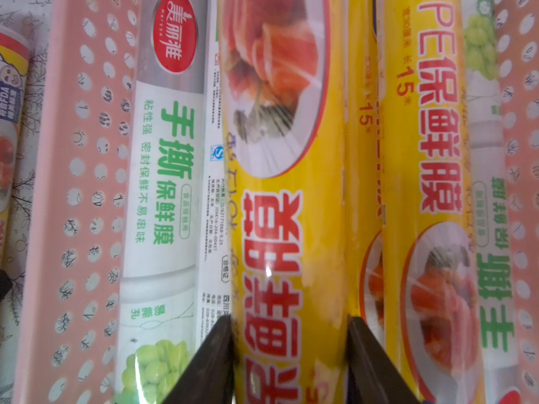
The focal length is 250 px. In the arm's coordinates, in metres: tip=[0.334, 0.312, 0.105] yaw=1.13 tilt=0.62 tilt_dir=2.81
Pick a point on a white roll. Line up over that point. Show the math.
White roll: at (163, 183)
Going straight down, the gripper lands at: (287, 334)
Gap right in the picture ≈ -0.077 m
Gap up in the picture ≈ 0.062 m
Picture right, in the arm's axes = (cos(yaw), sin(yaw)) = (cos(1.13), sin(1.13)) = (0.427, 0.904)
Picture up, in the arm's axes = (-sin(yaw), cos(yaw)) = (-0.904, 0.427)
Move = gap right × picture right + gap up × picture up = -0.077 × (0.427, 0.904) + 0.062 × (-0.904, 0.427) = (-0.089, -0.043) m
Goal = tip + move = (0.334, 0.312) + (-0.089, -0.043) = (0.245, 0.269) m
Distance to move = √((-0.089)² + (-0.043)²) = 0.099 m
Lined up before the move (within 0.02 m)? 0.099 ≥ 0.02, so no
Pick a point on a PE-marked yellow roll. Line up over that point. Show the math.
PE-marked yellow roll: at (434, 144)
Going straight down, the gripper lands at: (287, 334)
Gap right in the picture ≈ 0.065 m
Gap up in the picture ≈ 0.071 m
Picture right, in the arm's axes = (cos(yaw), sin(yaw)) = (cos(1.13), sin(1.13)) = (0.427, 0.904)
Picture up, in the arm's axes = (-sin(yaw), cos(yaw)) = (-0.904, 0.427)
Move = gap right × picture right + gap up × picture up = 0.065 × (0.427, 0.904) + 0.071 × (-0.904, 0.427) = (-0.036, 0.089) m
Goal = tip + move = (0.334, 0.312) + (-0.036, 0.089) = (0.298, 0.401) m
Distance to move = √((-0.036)² + 0.089²) = 0.096 m
Lined up before the move (within 0.02 m)? 0.096 ≥ 0.02, so no
